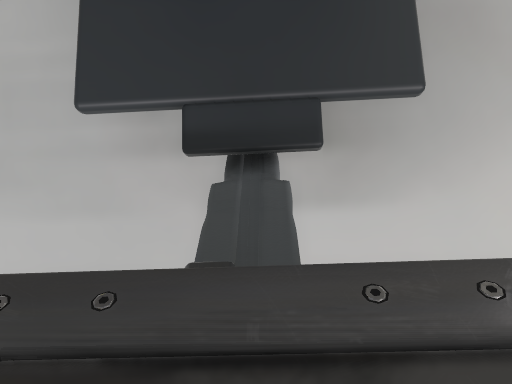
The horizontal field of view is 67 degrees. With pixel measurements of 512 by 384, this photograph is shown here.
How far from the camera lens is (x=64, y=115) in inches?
9.86

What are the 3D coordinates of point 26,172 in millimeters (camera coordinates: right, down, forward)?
(-142, -12, 237)

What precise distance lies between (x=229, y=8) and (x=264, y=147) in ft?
0.179

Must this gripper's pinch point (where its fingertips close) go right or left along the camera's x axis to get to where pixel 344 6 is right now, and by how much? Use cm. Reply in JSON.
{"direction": "right", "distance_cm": 3.3}

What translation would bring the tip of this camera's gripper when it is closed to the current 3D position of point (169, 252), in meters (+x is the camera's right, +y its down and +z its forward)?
(-0.047, 0.044, 0.051)

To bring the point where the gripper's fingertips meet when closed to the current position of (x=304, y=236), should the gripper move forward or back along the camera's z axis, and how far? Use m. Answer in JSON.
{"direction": "forward", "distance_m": 0.050}

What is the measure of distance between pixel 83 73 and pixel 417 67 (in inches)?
4.71

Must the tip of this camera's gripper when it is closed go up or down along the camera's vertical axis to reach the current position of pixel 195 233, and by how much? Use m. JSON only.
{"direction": "down", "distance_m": 0.034}

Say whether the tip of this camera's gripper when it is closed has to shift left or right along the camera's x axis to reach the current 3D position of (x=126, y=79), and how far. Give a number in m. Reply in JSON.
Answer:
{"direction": "left", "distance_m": 0.046}

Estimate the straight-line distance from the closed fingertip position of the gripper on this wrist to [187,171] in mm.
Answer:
79

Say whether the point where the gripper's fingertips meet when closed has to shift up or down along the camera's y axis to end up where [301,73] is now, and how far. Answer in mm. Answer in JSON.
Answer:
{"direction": "up", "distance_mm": 31}

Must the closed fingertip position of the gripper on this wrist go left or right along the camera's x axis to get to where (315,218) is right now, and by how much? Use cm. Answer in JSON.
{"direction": "right", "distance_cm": 3.5}

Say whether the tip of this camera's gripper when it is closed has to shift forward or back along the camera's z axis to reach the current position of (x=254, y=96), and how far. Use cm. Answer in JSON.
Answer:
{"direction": "back", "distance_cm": 2.8}

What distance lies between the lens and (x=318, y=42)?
0.137m

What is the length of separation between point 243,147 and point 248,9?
0.172 ft

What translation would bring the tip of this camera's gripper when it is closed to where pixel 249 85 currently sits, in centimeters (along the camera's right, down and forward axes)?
(-0.1, -2.7, -2.8)

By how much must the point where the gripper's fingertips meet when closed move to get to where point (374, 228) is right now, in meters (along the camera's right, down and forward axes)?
(0.067, 0.031, 0.049)

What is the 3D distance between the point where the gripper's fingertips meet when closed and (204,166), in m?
0.075

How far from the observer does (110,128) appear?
24.5 centimetres

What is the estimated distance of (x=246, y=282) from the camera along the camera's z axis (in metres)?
0.074
